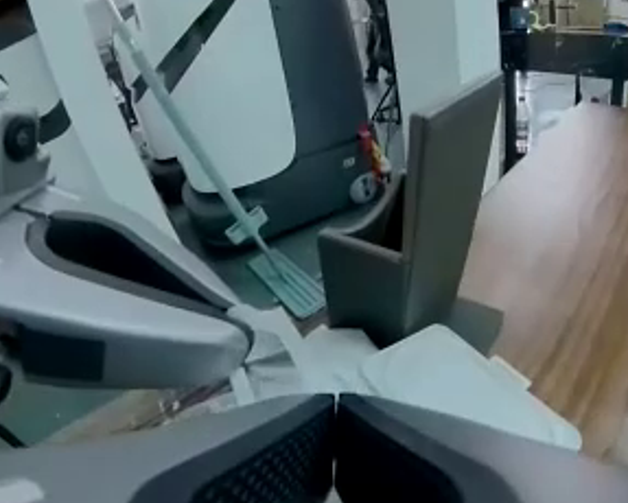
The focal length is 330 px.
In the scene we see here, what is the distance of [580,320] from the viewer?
0.19m

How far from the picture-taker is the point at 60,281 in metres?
0.09

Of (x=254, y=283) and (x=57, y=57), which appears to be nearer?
(x=57, y=57)

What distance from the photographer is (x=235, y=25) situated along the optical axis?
810 millimetres

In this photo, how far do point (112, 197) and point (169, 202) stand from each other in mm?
1080

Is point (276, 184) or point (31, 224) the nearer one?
point (31, 224)

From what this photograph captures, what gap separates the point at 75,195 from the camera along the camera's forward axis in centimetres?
13.6

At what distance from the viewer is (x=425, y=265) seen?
14.2 centimetres

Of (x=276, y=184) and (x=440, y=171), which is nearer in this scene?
(x=440, y=171)

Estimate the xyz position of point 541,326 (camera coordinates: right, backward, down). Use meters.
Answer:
(0.154, -0.194, 0.053)

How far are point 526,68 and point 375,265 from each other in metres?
1.36

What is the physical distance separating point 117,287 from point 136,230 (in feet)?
0.14

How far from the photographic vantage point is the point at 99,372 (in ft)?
0.30

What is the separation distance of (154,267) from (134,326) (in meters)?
0.04

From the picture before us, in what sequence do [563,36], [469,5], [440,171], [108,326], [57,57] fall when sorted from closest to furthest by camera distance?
[108,326]
[440,171]
[57,57]
[469,5]
[563,36]

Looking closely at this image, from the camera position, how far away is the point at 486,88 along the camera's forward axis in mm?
115

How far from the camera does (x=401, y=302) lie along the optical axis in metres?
0.15

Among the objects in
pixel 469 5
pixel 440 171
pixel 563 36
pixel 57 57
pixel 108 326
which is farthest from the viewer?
pixel 563 36

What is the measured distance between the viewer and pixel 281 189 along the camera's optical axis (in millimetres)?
1075

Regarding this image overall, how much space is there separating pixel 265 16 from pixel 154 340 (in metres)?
1.02

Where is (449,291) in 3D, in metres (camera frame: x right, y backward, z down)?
(0.083, -0.191, 0.025)

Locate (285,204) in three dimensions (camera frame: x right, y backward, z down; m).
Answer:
(-0.097, -1.102, -0.158)

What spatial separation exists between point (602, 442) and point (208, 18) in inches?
43.13
